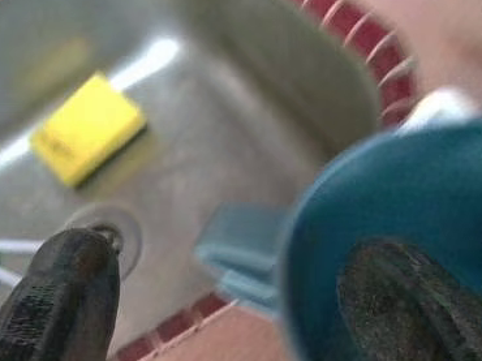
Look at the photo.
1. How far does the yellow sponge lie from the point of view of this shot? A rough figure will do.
47 cm.
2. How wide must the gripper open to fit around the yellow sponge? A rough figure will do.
9 cm.
